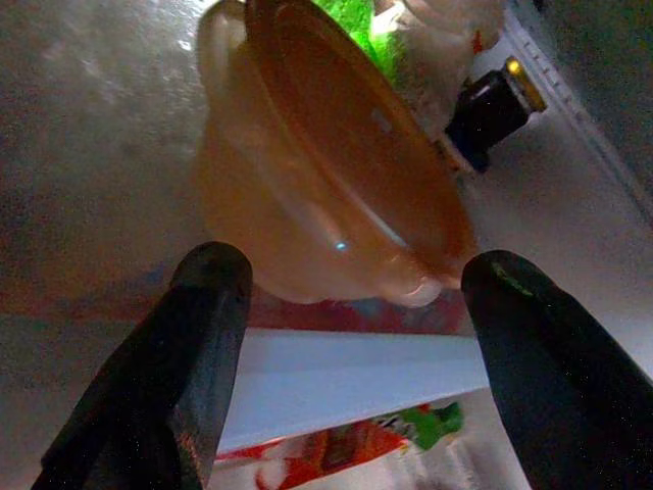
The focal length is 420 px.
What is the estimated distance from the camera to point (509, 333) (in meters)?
0.079

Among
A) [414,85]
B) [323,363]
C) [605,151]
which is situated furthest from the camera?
[605,151]

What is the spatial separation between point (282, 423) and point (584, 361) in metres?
0.081

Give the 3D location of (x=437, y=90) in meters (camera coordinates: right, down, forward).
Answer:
(0.083, -0.115, 0.313)

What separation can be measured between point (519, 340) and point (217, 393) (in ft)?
0.181

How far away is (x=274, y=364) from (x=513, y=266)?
72 mm

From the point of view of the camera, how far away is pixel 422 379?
0.563 feet

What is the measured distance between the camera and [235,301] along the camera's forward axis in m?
0.083

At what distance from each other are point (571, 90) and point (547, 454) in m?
0.470

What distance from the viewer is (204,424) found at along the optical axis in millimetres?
67

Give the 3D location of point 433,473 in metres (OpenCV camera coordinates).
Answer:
(0.121, 0.266, 0.472)

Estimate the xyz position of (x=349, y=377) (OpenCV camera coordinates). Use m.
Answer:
(0.008, 0.047, 0.144)

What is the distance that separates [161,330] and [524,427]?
0.214ft

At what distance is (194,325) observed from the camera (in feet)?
0.228

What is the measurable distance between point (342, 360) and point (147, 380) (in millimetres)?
92

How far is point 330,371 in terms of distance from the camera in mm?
139

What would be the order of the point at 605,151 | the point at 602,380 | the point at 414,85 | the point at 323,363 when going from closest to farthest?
the point at 602,380 < the point at 323,363 < the point at 414,85 < the point at 605,151

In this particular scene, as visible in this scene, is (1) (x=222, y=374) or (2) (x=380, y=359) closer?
(1) (x=222, y=374)

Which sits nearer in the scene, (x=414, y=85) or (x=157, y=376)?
(x=157, y=376)

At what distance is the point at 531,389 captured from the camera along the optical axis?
0.233 feet

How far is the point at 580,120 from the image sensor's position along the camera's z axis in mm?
422

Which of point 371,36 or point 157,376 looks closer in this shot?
point 157,376

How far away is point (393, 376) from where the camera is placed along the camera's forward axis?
15.9 centimetres
